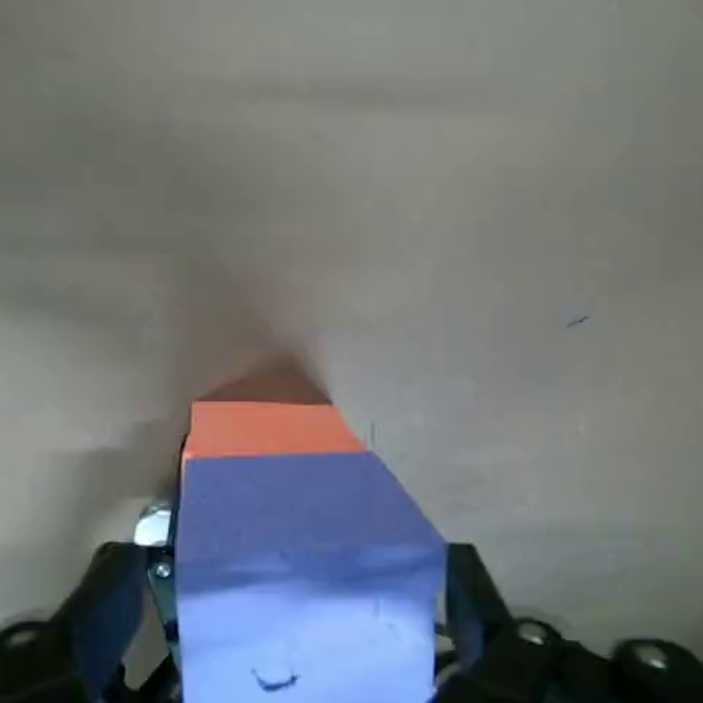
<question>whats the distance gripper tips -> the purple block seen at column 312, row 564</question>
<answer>36 mm</answer>
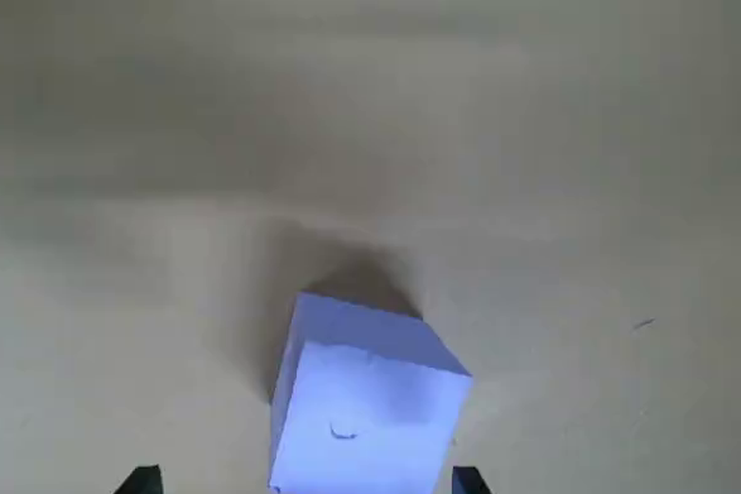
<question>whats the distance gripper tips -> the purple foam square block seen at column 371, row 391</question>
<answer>32 mm</answer>
